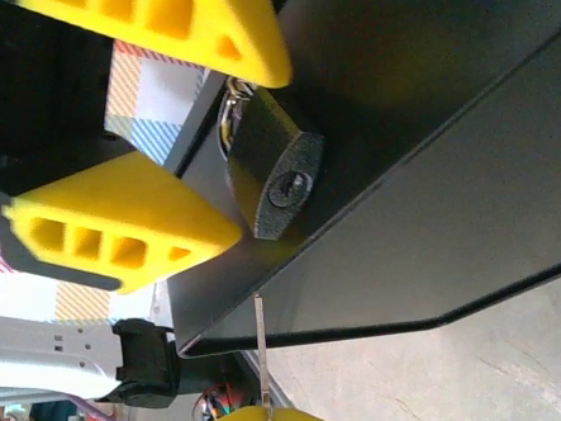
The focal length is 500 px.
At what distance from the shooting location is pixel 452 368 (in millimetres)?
300

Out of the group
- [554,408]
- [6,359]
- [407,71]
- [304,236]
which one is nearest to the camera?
[407,71]

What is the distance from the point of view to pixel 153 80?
2.442 feet

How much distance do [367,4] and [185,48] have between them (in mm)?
42

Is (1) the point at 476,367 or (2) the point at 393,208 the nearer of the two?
(2) the point at 393,208

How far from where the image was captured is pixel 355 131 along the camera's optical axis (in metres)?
0.116

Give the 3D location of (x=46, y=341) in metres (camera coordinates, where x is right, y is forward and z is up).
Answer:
(-0.212, 0.434, -0.118)

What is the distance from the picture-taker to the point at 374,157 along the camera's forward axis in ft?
0.361

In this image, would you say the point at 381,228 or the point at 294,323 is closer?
the point at 381,228

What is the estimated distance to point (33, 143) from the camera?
163 millimetres

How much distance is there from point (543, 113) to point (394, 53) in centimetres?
3.1

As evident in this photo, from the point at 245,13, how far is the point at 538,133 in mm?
68

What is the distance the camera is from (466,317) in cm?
29.4

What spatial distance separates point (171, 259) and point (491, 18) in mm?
100

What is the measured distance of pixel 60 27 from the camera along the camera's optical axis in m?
0.155

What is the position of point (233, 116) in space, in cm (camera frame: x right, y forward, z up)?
(-1.4, 15.5, 2.9)

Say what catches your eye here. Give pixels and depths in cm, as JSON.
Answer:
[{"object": "box", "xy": [471, 132], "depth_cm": 9.7}]

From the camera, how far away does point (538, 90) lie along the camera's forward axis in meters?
0.089
